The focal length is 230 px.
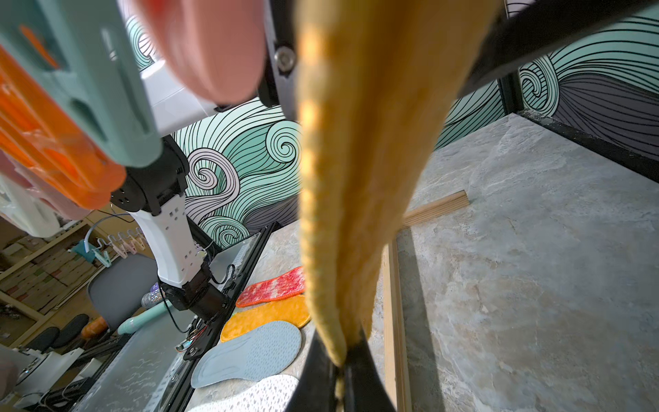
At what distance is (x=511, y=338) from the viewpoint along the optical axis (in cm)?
22.5

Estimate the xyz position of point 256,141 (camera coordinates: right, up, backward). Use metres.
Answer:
(-0.234, 0.171, -0.684)

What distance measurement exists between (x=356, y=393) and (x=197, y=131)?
31.38 inches

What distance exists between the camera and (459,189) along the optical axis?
431 millimetres

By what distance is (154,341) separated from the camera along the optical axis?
0.681m

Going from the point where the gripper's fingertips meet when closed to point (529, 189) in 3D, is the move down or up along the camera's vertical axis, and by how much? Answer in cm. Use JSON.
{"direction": "up", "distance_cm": 7.0}

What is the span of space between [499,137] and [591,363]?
16.07 inches

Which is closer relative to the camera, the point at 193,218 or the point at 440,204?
the point at 440,204

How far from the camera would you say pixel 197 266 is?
1.656ft

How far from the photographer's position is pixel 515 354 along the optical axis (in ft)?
0.706

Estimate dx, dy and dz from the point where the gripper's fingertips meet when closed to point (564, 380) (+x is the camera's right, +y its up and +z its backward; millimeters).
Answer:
(184, -83, -91)

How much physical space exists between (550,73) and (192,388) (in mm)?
873

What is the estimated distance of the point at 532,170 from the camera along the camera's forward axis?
36.6 centimetres

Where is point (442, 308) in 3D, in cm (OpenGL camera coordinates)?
(13.2, -12.0, -28.5)

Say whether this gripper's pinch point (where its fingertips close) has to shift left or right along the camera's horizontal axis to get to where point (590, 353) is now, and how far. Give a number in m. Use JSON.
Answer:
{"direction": "right", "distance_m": 0.208}

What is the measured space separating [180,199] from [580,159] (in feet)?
2.075

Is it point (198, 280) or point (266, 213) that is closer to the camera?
point (198, 280)

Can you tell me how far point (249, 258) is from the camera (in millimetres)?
750

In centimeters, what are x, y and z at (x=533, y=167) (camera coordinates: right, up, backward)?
(31.7, 5.5, -37.0)

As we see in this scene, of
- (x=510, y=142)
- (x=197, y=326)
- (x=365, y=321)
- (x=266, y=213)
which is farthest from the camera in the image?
(x=266, y=213)

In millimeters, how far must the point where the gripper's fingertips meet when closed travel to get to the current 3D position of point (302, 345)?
323

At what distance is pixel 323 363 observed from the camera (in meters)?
0.074

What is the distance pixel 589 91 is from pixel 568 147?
0.320 feet

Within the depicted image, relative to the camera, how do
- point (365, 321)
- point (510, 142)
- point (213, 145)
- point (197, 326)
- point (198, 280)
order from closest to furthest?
point (365, 321) < point (510, 142) < point (198, 280) < point (197, 326) < point (213, 145)

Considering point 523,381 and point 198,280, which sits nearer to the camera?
point 523,381

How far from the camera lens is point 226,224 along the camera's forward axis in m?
0.858

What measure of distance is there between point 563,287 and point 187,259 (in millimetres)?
582
